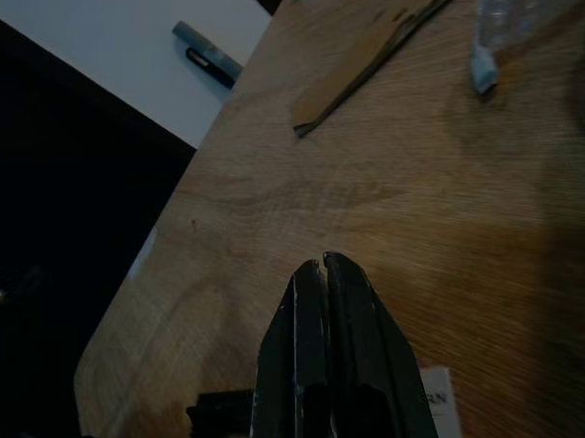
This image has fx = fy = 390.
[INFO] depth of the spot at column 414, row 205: 19cm
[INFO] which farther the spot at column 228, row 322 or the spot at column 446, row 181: The spot at column 228, row 322
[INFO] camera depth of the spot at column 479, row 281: 15cm
